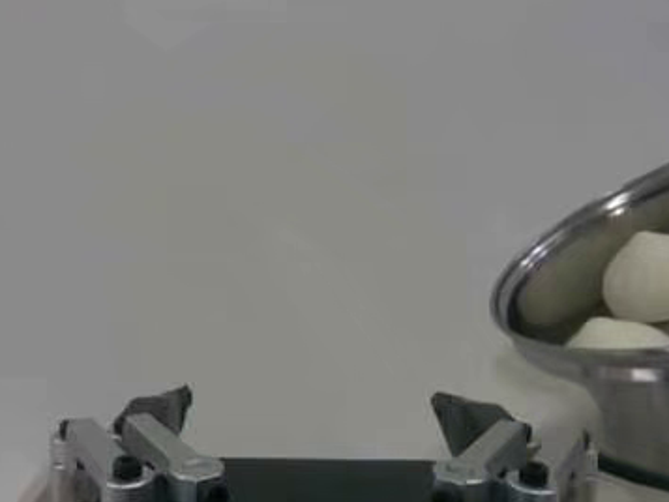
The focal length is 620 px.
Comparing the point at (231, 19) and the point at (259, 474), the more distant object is the point at (231, 19).
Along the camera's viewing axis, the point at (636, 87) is 662 millimetres out.
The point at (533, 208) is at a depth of 670 millimetres.
